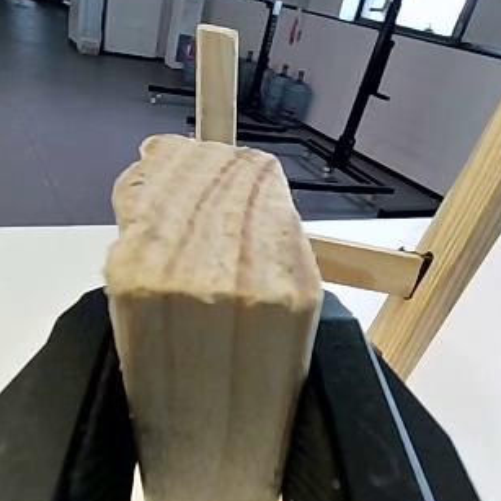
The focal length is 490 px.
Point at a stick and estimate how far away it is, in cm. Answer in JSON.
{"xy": [211, 273], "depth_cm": 6.2}
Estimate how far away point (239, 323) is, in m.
0.061
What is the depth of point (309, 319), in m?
0.062
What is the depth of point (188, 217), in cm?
7.1
